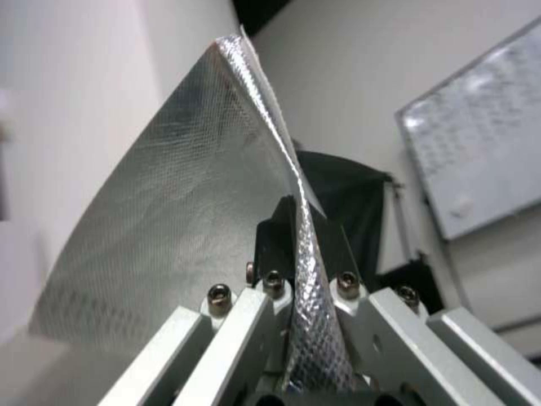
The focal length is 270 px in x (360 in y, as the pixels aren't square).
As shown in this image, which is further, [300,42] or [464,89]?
[300,42]

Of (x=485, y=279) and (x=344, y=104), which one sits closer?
(x=485, y=279)

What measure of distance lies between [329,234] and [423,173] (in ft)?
7.892

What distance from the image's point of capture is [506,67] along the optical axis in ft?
6.488

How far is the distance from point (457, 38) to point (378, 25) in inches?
27.19

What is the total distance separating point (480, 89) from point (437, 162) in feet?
1.609

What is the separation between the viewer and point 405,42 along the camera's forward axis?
2558 mm

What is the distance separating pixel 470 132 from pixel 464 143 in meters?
0.073

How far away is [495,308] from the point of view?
2265 mm

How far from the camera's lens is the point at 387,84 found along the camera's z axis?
262.0 centimetres

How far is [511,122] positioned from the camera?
1.959 metres

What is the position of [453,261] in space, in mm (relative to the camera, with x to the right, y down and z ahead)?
(1570, 357, 2365)

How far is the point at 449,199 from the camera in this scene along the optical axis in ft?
6.935

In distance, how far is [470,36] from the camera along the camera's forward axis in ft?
7.629

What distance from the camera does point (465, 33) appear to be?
2.345 meters

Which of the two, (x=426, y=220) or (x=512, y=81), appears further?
(x=426, y=220)

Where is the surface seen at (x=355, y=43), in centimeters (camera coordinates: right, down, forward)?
(84.4, -123.4, 276.9)

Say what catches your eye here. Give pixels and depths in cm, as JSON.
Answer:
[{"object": "whiteboard", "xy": [479, 140], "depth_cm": 203.6}]
